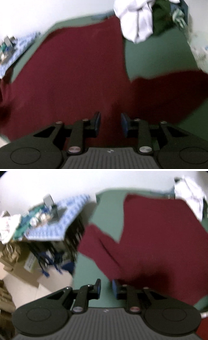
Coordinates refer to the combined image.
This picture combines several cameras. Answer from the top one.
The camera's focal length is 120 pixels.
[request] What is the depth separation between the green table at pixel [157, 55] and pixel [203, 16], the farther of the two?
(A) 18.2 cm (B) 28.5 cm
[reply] A
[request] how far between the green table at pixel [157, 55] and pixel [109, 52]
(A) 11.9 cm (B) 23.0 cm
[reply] A
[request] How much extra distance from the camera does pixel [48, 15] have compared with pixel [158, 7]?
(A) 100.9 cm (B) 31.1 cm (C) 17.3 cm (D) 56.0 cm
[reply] B
